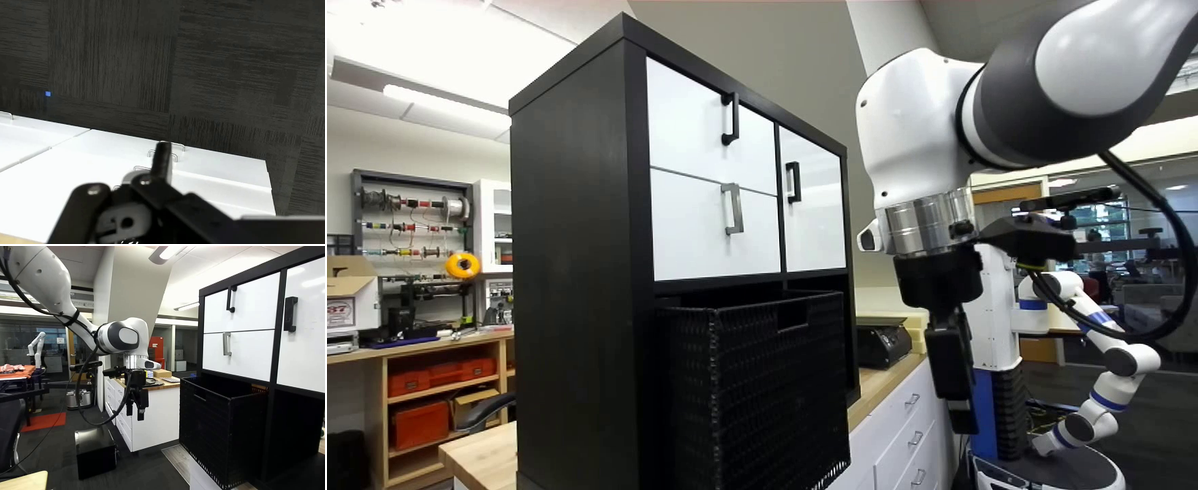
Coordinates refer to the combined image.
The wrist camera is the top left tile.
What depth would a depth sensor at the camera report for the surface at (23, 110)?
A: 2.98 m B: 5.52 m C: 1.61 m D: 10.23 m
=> C
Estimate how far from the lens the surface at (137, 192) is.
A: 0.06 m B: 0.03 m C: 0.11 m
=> C
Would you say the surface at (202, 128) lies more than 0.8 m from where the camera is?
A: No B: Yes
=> B
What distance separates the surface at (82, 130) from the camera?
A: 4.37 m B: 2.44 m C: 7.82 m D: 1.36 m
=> D
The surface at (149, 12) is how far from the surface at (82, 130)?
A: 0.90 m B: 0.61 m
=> B
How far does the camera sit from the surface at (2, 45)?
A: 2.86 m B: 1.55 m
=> B
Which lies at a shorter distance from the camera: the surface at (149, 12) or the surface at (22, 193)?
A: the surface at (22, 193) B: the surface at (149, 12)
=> A
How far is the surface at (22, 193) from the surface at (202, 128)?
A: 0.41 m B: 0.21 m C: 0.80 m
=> C
